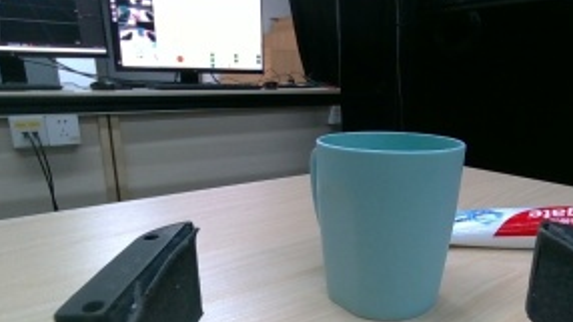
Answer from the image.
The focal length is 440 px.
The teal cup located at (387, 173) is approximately 7.6 cm in width.
